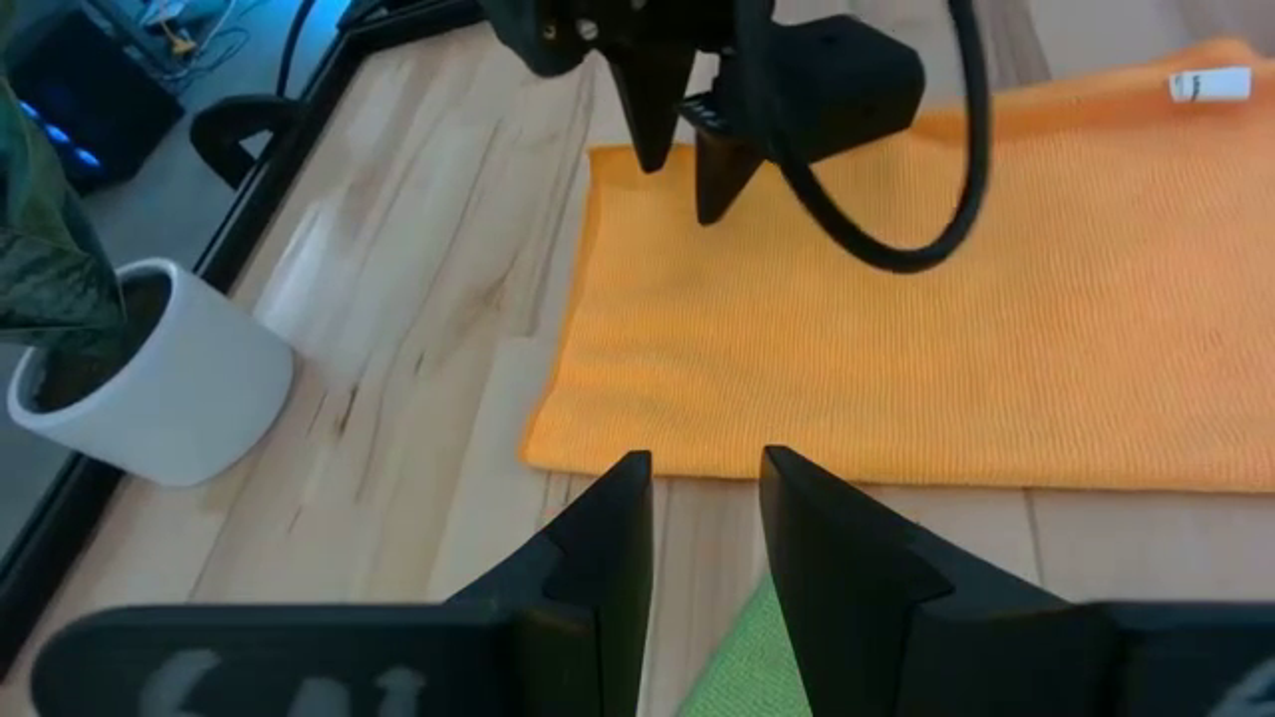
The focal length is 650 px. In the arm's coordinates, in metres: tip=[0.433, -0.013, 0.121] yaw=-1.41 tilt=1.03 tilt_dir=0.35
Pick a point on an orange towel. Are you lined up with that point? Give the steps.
Orange towel: pixel (1056, 365)
Where the gripper would land if lowered straight down: (796, 653)
Error right in the image ~ 0.104 m
Error up in the image ~ 0.086 m
Image right, in the arm's axes = (cos(yaw), sin(yaw)) = (cos(-1.41), sin(-1.41)) = (0.160, -0.987)
Image up, in the arm's axes = (-sin(yaw), cos(yaw)) = (0.987, 0.160)
Move = error right * image right + error up * image up = 0.104 * (0.160, -0.987) + 0.086 * (0.987, 0.160) = (0.102, -0.089) m
Goal = tip + move = (0.433, -0.013) + (0.102, -0.089) = (0.535, -0.102) m
Length of the move = sqrt(0.102**2 + (-0.089)**2) = 0.135 m
Lined up (within 0.02 m)? 0.135 >= 0.02, so no
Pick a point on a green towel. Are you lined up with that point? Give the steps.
Green towel: pixel (750, 680)
Where the gripper would land if lowered straight down: (796, 653)
Error right in the image ~ -0.015 m
Error up in the image ~ -0.007 m
Image right, in the arm's axes = (cos(yaw), sin(yaw)) = (cos(-1.41), sin(-1.41)) = (0.160, -0.987)
Image up, in the arm's axes = (-sin(yaw), cos(yaw)) = (0.987, 0.160)
Move = error right * image right + error up * image up = -0.015 * (0.160, -0.987) + (-0.007) * (0.987, 0.160) = (-0.009, 0.014) m
Goal = tip + move = (0.433, -0.013) + (-0.009, 0.014) = (0.424, 0.001) m
Length of the move = sqrt((-0.009)**2 + 0.014**2) = 0.017 m
Lined up (within 0.02 m)? 0.017 < 0.02, so yes
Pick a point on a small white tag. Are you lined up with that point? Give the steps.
Small white tag: pixel (1224, 82)
Where the gripper would land if lowered straight down: (796, 653)
Error right in the image ~ 0.197 m
Error up in the image ~ 0.191 m
Image right, in the arm's axes = (cos(yaw), sin(yaw)) = (cos(-1.41), sin(-1.41)) = (0.160, -0.987)
Image up, in the arm's axes = (-sin(yaw), cos(yaw)) = (0.987, 0.160)
Move = error right * image right + error up * image up = 0.197 * (0.160, -0.987) + 0.191 * (0.987, 0.160) = (0.220, -0.164) m
Goal = tip + move = (0.433, -0.013) + (0.220, -0.164) = (0.653, -0.177) m
Length of the move = sqrt(0.220**2 + (-0.164)**2) = 0.274 m
Lined up (within 0.02 m)? 0.274 >= 0.02, so no
